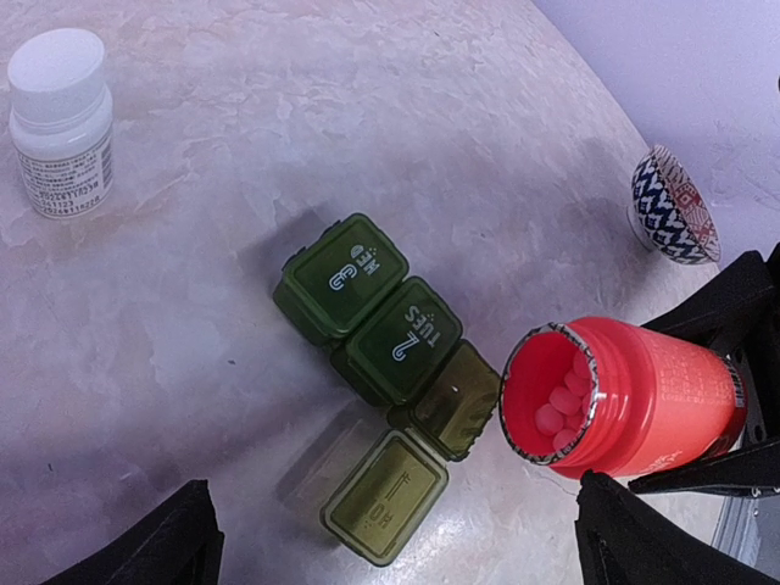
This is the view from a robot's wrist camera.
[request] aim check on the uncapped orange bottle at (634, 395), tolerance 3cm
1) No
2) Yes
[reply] 1
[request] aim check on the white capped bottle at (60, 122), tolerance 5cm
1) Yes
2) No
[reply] 2
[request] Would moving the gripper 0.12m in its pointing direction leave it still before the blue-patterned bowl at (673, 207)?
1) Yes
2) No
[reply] 1
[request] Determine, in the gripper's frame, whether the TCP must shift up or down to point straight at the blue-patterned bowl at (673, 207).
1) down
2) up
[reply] 2
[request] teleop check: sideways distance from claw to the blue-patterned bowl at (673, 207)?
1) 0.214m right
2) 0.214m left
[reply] 1
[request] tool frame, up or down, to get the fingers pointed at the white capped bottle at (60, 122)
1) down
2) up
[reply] 2
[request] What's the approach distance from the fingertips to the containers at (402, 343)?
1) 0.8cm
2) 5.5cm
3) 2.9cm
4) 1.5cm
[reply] 2
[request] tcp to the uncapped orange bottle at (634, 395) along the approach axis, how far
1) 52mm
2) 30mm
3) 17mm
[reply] 3
